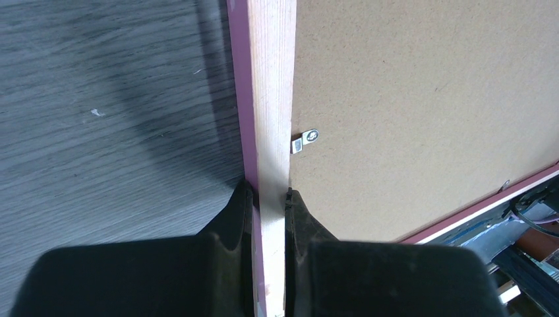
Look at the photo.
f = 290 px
1. The surface at (291,152) nearer to the lens than the surface at (50,183)?
1. Yes 2. No
2.
2. The surface at (472,183) nearer to the lens than the surface at (95,199)?
1. Yes 2. No
2.
3. The surface at (246,199) nearer to the lens than the surface at (200,277)?
1. No 2. Yes
1.
